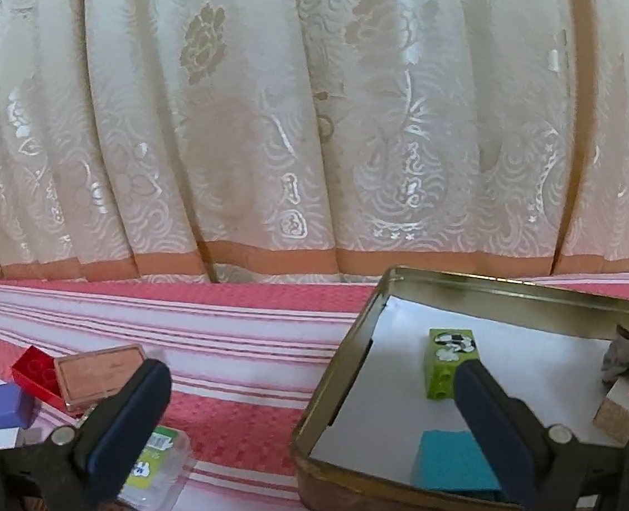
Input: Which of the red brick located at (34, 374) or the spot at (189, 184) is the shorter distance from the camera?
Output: The red brick located at (34, 374).
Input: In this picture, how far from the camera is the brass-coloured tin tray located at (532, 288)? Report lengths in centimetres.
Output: 24.4 centimetres.
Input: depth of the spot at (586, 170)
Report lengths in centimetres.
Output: 28.4 centimetres.
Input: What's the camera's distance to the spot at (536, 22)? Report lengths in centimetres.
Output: 22.9 centimetres.
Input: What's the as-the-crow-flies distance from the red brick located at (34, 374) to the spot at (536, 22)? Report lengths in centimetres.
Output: 54.5 centimetres.
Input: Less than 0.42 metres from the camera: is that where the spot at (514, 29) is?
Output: Yes.
